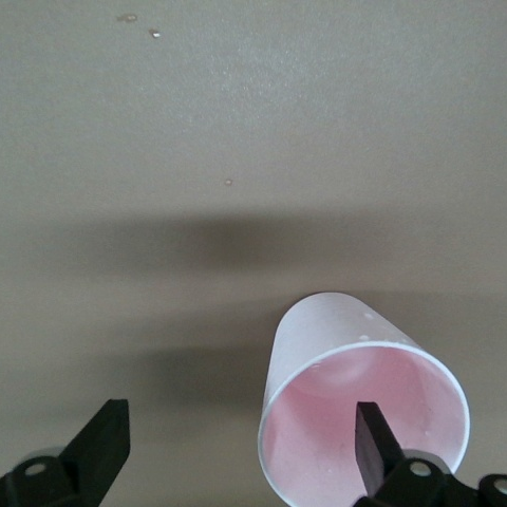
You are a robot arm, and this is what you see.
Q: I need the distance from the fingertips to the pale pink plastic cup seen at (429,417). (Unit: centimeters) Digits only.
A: 7.5
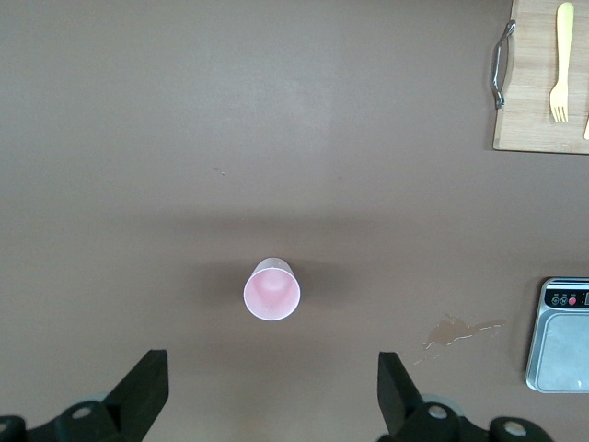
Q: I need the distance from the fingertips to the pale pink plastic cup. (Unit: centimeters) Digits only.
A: 38.7
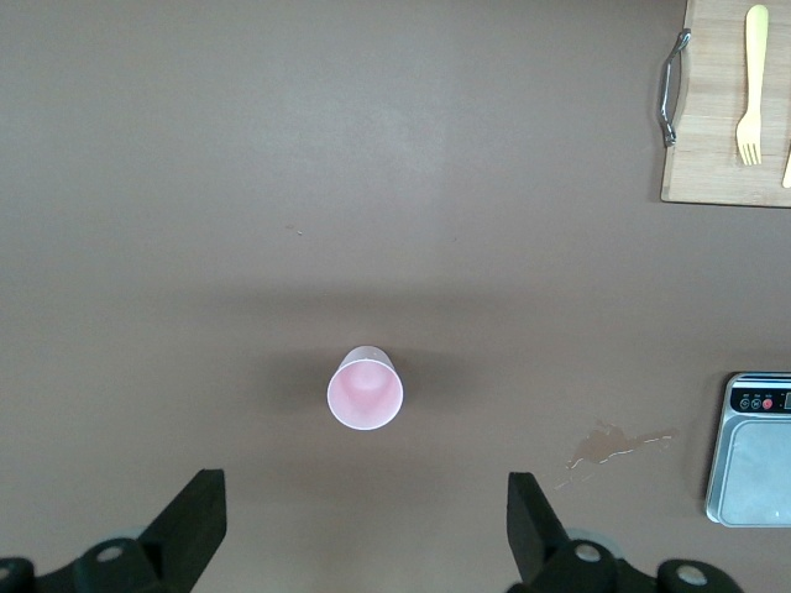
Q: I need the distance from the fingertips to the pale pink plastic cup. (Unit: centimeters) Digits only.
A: 39.0
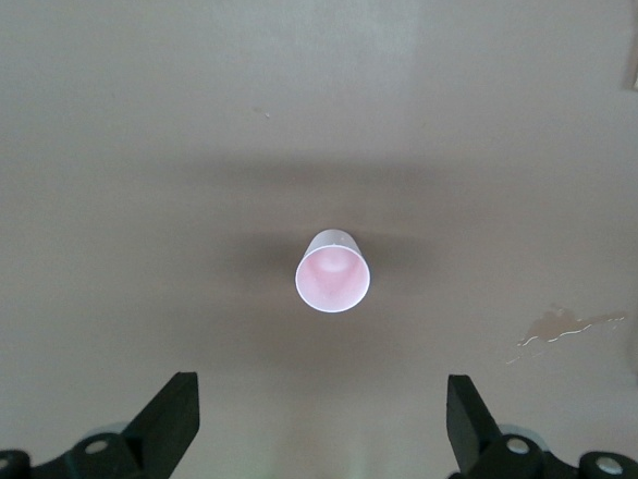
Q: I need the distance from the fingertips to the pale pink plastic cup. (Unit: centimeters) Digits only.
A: 33.3
